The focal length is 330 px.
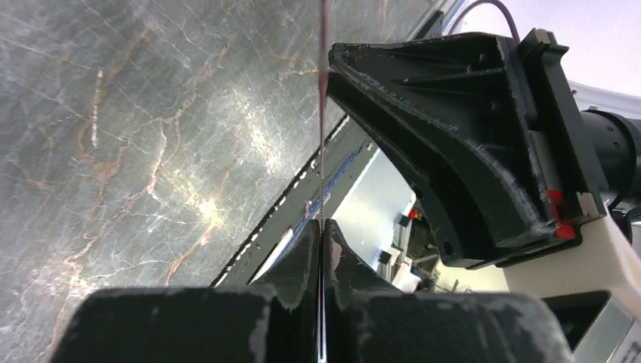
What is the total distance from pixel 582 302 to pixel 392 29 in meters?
0.325

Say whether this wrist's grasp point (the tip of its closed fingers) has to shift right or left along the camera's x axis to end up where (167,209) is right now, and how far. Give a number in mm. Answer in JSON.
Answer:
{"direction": "left", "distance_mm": 90}

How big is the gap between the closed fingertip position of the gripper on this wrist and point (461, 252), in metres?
0.068

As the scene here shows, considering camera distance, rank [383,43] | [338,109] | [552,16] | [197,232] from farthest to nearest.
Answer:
[552,16]
[383,43]
[338,109]
[197,232]

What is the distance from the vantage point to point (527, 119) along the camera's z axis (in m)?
0.139

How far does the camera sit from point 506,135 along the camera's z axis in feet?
0.462

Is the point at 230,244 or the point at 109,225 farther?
the point at 230,244

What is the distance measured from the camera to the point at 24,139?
0.120 m

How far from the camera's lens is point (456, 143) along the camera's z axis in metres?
0.138

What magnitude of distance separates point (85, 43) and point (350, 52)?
0.364 ft

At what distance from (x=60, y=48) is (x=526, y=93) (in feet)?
0.619

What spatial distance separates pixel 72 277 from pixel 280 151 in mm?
157

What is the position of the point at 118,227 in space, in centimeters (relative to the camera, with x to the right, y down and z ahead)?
(-10.7, 2.3, 16.7)

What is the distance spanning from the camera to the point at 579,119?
13.6cm

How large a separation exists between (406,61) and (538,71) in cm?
6.0

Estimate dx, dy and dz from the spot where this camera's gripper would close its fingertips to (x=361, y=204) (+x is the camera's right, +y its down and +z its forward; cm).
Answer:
(5.7, 1.5, 35.6)

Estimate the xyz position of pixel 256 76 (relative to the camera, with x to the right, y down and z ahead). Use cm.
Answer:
(-4.5, -6.8, 21.1)

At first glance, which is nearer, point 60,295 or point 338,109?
point 60,295

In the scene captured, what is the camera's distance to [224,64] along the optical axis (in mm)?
186

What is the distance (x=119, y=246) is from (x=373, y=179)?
0.385m

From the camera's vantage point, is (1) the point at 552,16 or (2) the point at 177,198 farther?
(1) the point at 552,16

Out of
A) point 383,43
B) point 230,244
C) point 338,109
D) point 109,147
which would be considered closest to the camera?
point 109,147

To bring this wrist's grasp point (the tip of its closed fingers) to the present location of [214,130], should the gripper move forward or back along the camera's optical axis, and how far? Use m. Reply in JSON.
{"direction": "forward", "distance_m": 0.048}

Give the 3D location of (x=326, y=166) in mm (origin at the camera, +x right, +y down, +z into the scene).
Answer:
(1, -17, 351)

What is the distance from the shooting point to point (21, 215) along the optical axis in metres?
0.128

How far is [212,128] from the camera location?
0.196 m

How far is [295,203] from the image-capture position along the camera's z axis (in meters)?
0.323
